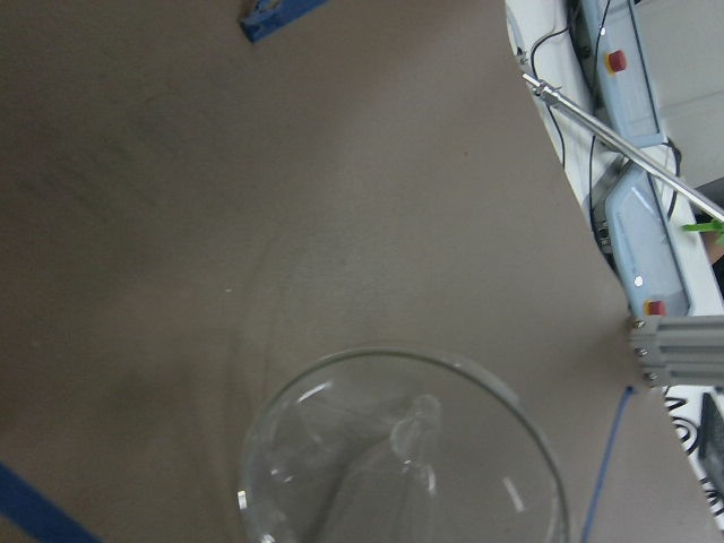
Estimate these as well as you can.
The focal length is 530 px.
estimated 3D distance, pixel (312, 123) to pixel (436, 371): 131 millimeters
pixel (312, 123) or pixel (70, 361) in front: pixel (70, 361)
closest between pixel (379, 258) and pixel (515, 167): pixel (379, 258)
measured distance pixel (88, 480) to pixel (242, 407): 53 millimeters
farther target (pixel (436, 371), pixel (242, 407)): pixel (436, 371)
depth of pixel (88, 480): 161 millimeters
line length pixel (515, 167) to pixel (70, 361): 263 millimeters
